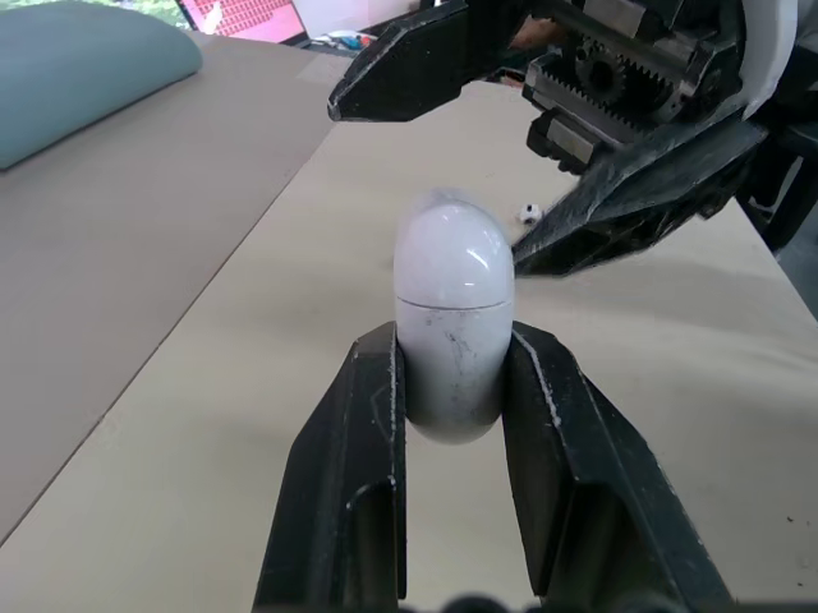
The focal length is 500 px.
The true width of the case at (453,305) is 1.9 centimetres.
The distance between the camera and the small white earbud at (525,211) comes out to 35.4 centimetres.
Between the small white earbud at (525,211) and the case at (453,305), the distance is 29.4 centimetres.
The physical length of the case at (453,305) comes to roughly 4.1 centimetres.
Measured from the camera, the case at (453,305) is 7.8 centimetres away.
